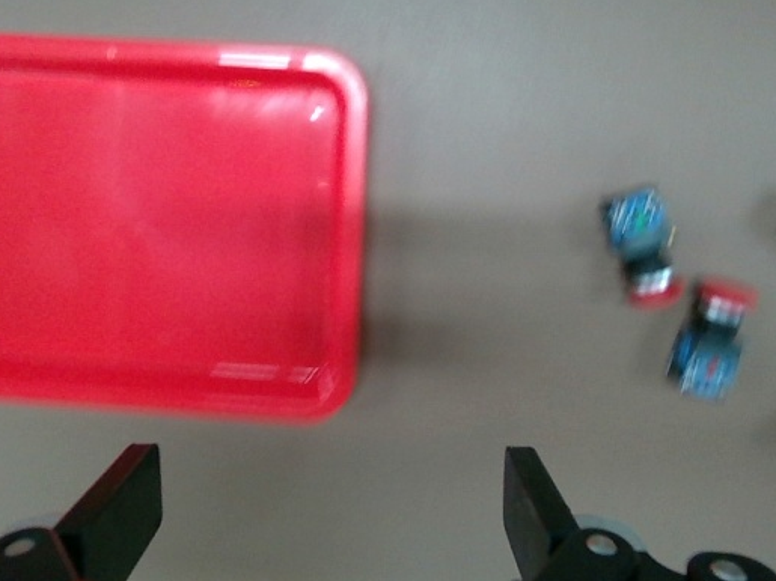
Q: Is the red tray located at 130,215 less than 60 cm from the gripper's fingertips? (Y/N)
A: Y
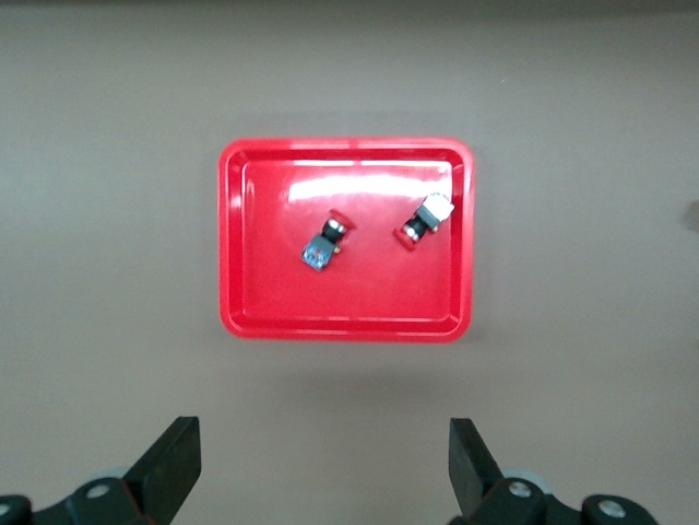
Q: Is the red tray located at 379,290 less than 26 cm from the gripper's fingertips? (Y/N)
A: N
